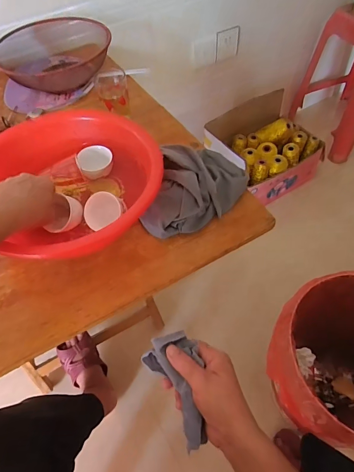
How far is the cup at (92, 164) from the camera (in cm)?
50.5
